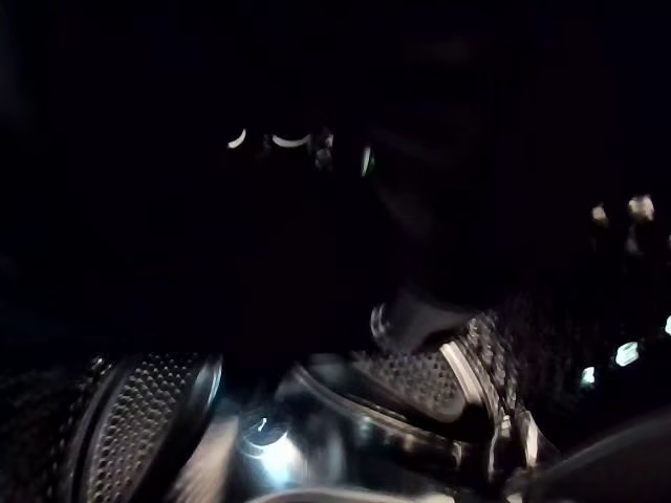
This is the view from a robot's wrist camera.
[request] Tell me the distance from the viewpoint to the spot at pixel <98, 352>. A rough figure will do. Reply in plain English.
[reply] Somewhere near 8 centimetres.
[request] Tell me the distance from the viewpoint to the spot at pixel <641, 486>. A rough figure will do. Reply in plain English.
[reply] Maybe 7 centimetres.
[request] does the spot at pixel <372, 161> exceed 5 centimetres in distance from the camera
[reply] yes
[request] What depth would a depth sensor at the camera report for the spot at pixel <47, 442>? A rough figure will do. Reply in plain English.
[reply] Depth: 9 centimetres.
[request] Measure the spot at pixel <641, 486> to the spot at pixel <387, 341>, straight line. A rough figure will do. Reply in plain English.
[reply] roughly 7 centimetres
